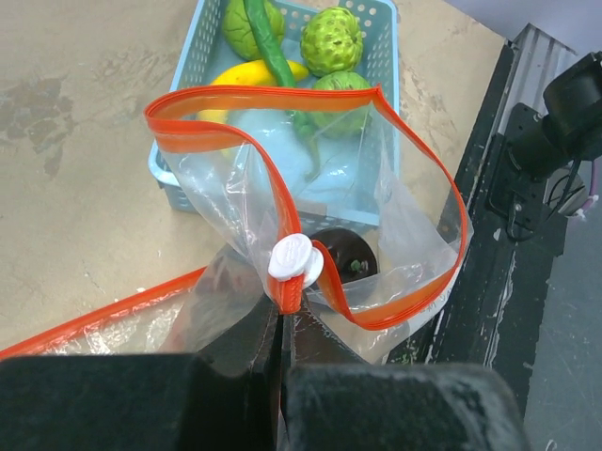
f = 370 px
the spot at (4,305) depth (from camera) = 29.2cm.
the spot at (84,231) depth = 32.8cm.
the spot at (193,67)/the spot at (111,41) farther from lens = The spot at (111,41).
